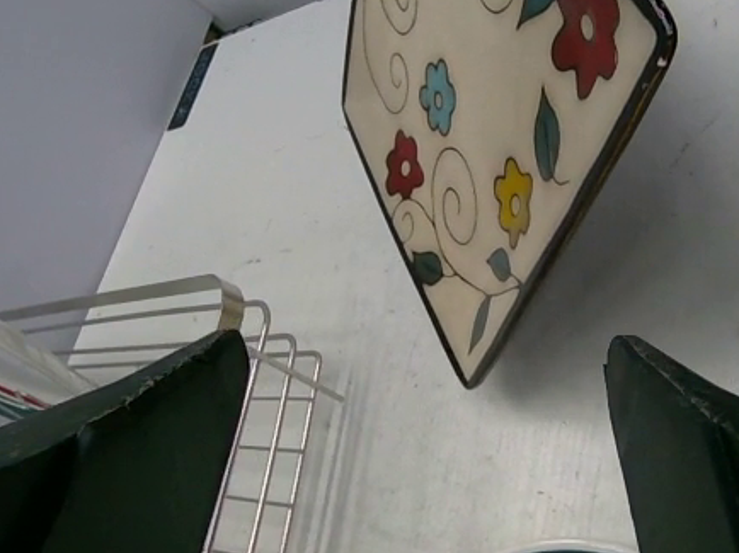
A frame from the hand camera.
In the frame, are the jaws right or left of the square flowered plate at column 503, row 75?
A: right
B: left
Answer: B
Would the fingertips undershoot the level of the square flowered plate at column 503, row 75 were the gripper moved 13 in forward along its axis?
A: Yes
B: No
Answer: B
